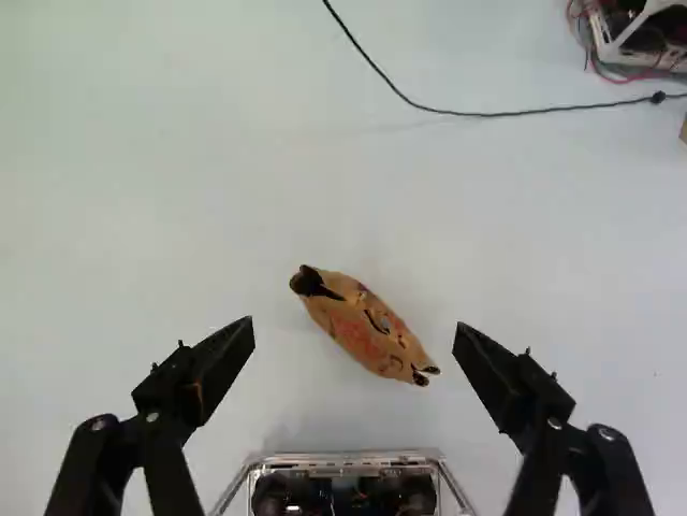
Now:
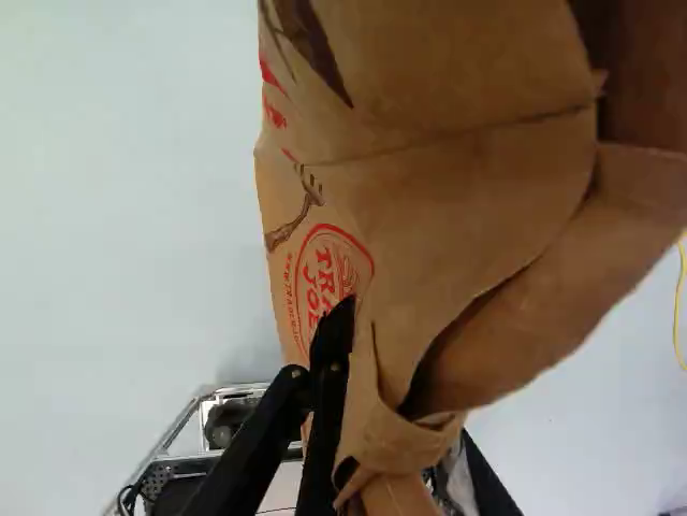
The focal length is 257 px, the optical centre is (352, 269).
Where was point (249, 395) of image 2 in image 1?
[294, 466]
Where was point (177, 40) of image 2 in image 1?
[256, 160]
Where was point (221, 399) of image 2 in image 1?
[268, 469]
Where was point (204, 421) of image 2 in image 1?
[251, 492]
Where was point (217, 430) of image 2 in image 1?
[264, 502]
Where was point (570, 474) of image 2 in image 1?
out of view
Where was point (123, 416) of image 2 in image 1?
hidden
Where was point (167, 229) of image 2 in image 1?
[236, 302]
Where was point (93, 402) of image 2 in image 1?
hidden
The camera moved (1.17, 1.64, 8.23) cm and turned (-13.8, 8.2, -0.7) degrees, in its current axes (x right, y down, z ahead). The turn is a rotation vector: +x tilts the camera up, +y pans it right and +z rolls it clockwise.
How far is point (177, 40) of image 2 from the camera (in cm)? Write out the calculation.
Match in image 1: (256, 160)
Lens distortion: too large to triangulate
Depth by eye ≈ 70.3 cm
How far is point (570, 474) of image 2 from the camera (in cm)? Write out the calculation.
Match in image 1: out of view, so can't triangulate
Depth by eye ≈ 95.8 cm
